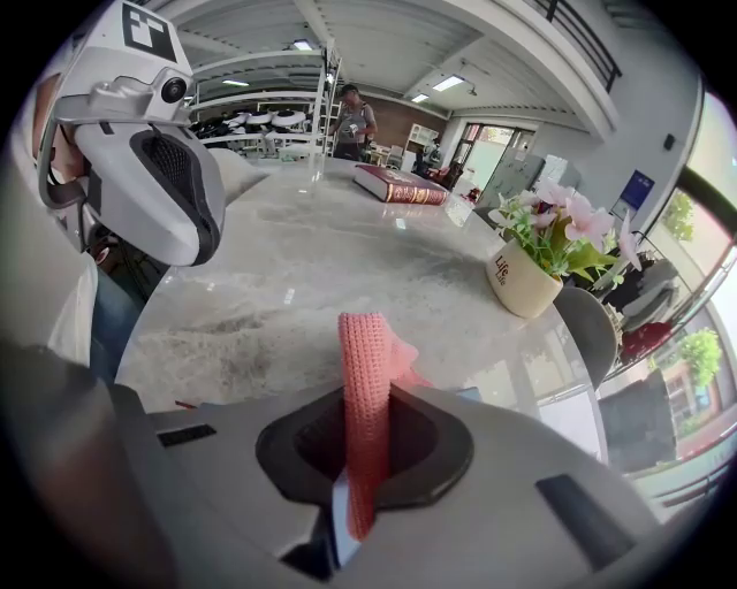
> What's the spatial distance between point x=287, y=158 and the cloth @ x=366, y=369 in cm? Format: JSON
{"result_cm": 307.4}
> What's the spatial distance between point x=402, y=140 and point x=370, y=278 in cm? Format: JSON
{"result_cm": 655.7}
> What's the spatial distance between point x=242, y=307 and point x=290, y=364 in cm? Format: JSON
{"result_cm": 7.2}
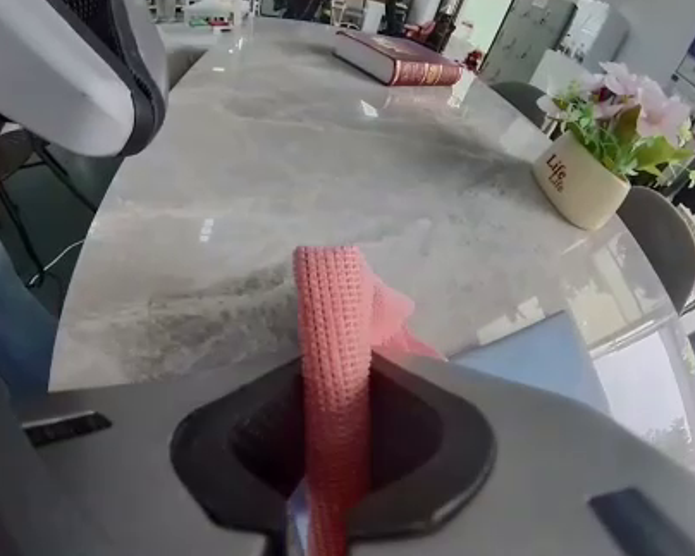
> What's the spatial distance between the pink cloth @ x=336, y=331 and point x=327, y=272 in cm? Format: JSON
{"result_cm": 1.9}
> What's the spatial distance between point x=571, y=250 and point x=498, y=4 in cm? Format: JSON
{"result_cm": 503.8}
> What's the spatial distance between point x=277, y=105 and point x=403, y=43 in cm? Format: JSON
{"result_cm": 38.7}
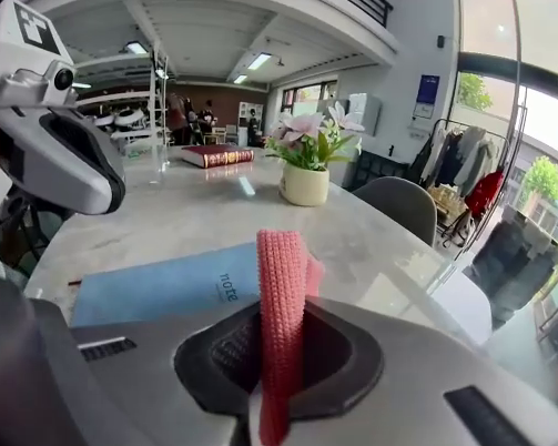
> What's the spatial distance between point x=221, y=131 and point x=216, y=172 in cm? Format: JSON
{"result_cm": 622.3}
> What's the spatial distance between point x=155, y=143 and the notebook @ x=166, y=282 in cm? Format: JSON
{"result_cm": 218.7}
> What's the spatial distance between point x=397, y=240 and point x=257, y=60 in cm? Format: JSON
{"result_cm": 468.9}
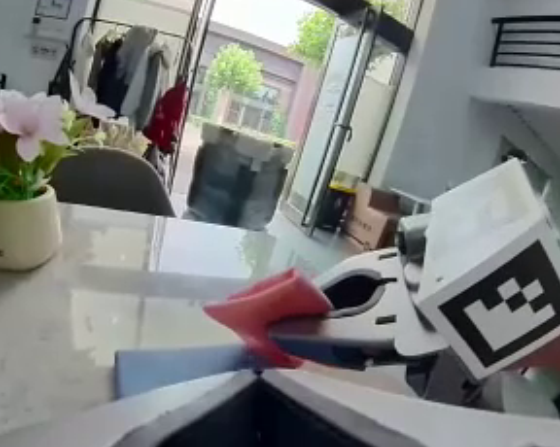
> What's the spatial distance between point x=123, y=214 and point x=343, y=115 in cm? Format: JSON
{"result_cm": 281.7}
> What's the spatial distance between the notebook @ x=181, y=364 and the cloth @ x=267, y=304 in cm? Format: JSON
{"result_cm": 9.2}
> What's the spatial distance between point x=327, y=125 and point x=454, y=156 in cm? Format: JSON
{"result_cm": 208.3}
